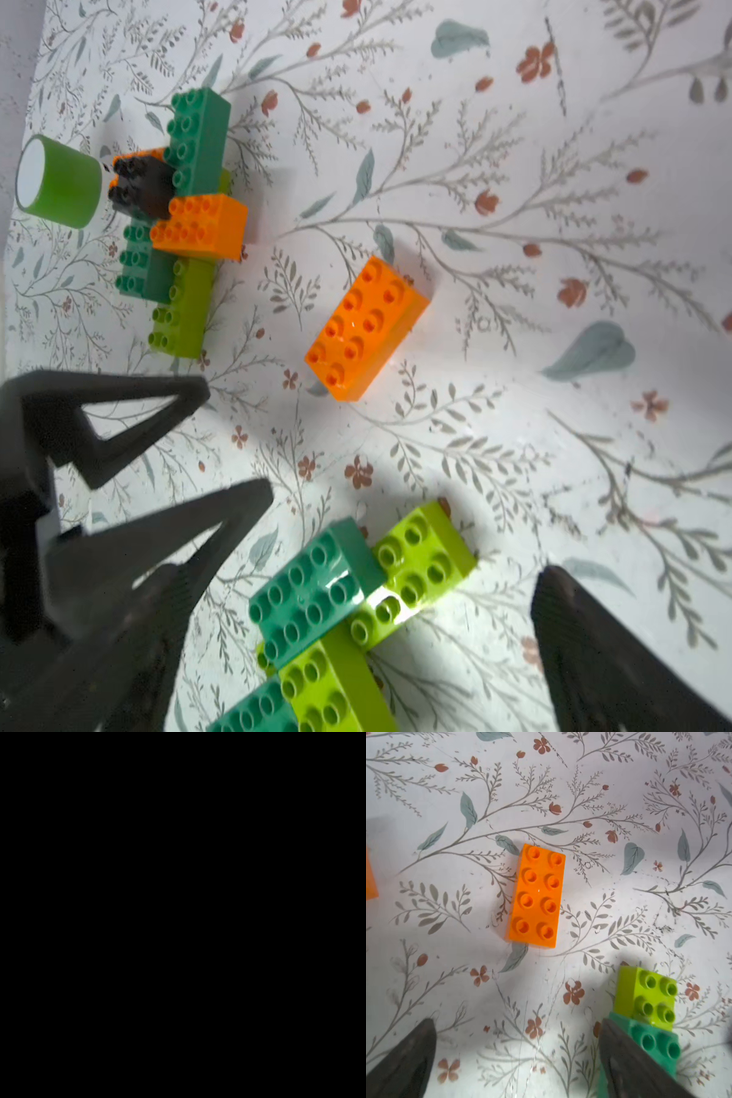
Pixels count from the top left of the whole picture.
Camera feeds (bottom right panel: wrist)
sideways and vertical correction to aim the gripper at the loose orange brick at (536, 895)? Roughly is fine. 11 millimetres to the right, 35 millimetres up
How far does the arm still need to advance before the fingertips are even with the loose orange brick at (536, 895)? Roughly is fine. ~66 millimetres
